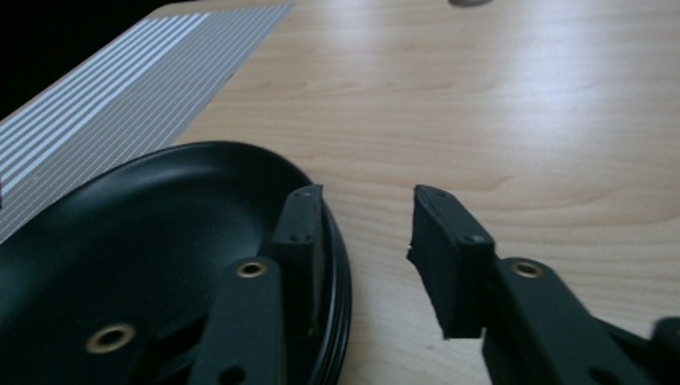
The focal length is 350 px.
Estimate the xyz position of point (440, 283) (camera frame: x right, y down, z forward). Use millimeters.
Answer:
(25, 22, 86)

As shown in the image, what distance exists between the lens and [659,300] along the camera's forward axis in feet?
0.49

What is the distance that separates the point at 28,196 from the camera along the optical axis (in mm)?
320

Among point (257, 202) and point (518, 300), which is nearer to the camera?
point (518, 300)

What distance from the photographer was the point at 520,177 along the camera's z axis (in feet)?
0.69

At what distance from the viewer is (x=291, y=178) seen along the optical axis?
18.9 centimetres

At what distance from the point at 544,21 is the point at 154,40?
0.51 m

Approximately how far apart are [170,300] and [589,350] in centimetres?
19.0

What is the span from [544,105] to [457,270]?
218mm

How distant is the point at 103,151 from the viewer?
341mm

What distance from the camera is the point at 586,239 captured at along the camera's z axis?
0.17 metres

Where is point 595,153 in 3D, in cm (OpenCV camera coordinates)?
(15.3, -2.3, 20.7)

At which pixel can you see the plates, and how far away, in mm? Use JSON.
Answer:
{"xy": [121, 247], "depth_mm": 212}

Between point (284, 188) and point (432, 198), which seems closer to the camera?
point (432, 198)

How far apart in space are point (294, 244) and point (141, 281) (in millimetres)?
166

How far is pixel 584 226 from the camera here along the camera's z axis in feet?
0.59

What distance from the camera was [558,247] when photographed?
0.17 meters

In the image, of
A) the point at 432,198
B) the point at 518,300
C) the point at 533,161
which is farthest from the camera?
the point at 533,161
